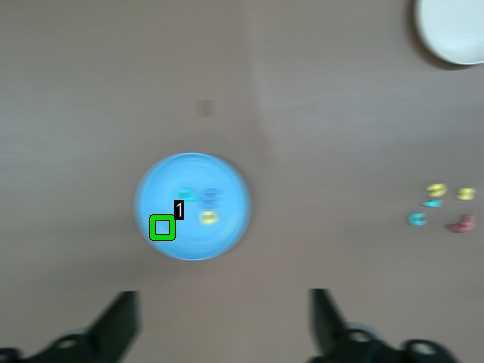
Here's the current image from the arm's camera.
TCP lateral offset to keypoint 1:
14.3 centimeters to the left
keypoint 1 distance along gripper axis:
38.1 centimeters
